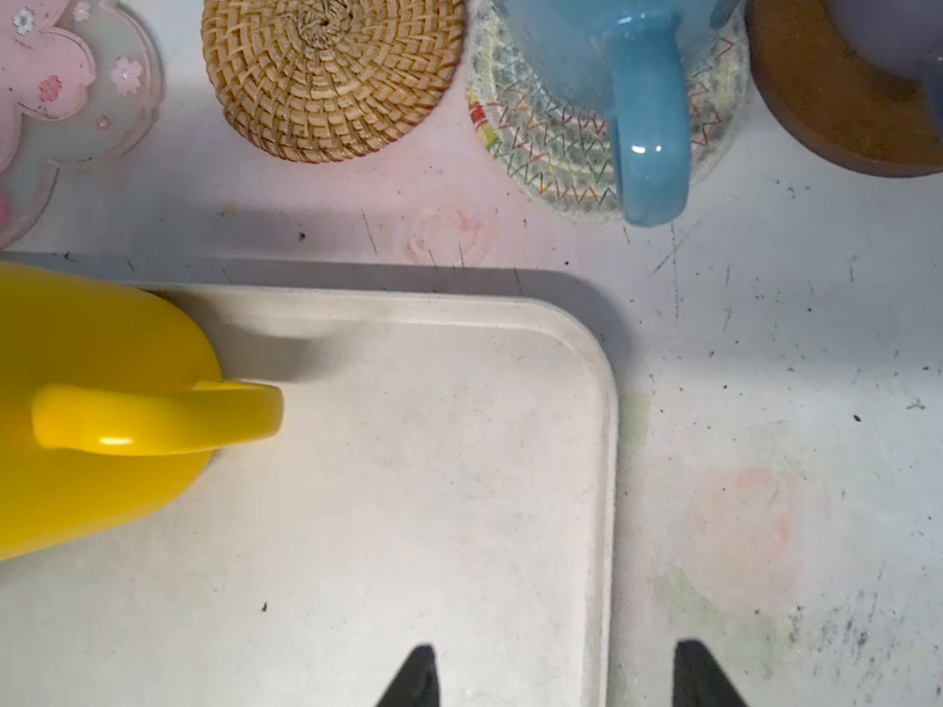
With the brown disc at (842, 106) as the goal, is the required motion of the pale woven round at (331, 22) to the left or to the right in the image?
Right
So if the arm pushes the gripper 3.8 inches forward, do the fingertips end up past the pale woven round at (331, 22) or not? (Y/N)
N
